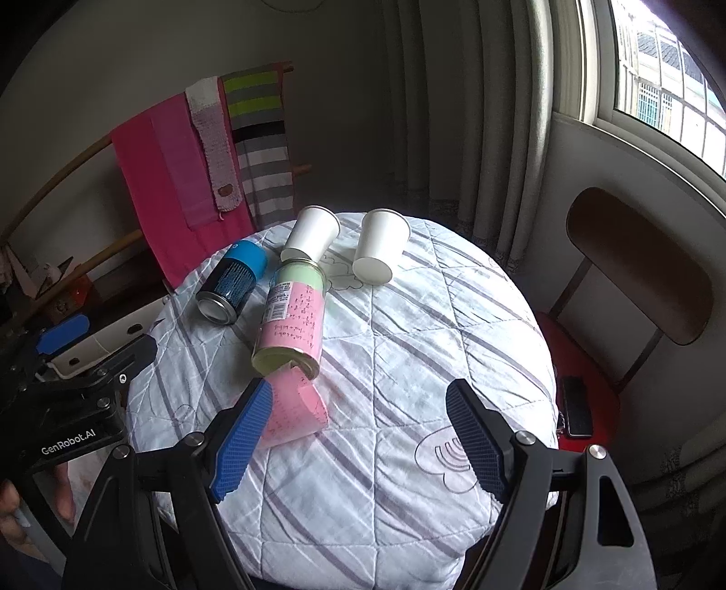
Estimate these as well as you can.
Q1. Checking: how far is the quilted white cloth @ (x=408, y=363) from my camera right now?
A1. 0.280 m

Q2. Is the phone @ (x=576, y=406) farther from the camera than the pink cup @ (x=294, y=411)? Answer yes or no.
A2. Yes

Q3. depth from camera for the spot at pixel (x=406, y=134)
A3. 1.014 m

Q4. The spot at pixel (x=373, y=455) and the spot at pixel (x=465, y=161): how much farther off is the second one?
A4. 0.556 m

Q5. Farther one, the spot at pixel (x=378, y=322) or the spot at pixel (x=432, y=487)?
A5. The spot at pixel (x=378, y=322)

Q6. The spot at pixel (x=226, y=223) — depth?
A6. 1.022 m

